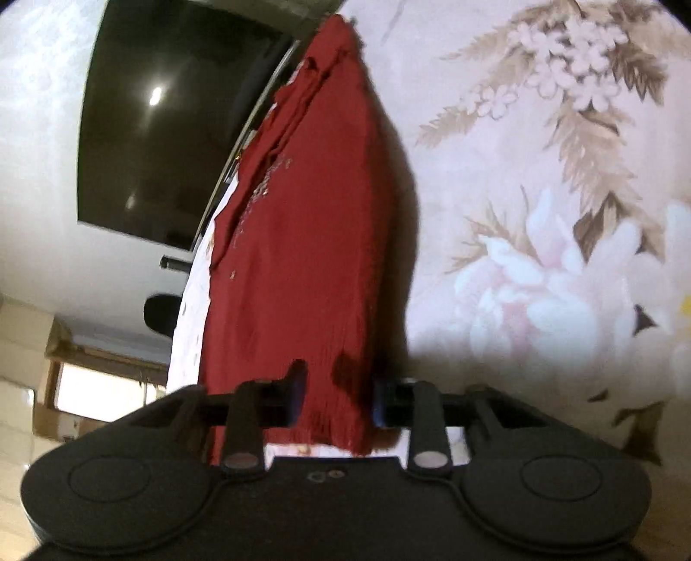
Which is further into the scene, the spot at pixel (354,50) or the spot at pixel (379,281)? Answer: The spot at pixel (354,50)
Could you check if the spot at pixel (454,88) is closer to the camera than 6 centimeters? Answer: No
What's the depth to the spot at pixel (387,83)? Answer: 20.8 centimeters
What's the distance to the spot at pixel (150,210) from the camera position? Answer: 128.9 centimeters
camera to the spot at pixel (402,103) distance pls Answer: 18.4 centimeters
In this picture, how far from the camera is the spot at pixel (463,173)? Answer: 13.1 centimeters
